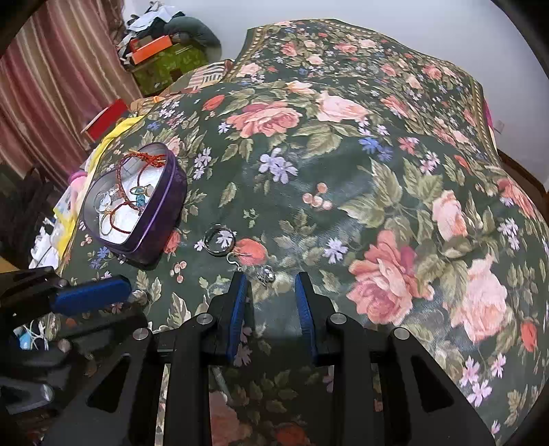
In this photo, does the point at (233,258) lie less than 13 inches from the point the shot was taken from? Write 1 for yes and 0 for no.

1

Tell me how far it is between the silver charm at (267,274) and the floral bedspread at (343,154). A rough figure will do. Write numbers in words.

Four inches

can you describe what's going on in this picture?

a black gripper is reaching over a dark fabric covered in pink flowers and green leaves, with some small jewelry-like pieces lying near its fingertips. a purple container holding reddish cord and metallic bits sits to the left, and there's some clutter and a reddish curtain in the background.

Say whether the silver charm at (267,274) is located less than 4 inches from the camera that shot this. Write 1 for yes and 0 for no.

0

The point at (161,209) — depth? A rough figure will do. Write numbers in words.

Five inches

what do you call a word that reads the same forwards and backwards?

it's called a palindrome, like "level".

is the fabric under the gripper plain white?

no, it's dark with a floral pattern.

